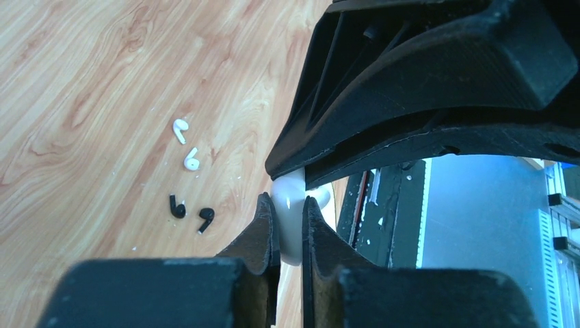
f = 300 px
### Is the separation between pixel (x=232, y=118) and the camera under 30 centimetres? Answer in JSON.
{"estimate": false}

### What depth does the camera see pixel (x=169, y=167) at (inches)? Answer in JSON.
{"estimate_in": 14.3}

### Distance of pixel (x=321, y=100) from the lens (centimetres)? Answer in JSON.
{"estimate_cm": 12.1}

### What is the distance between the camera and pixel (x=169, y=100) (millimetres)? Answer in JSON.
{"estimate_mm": 390}

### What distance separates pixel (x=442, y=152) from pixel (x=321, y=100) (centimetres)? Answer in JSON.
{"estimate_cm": 5.0}

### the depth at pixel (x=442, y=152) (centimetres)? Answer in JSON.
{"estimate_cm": 10.1}

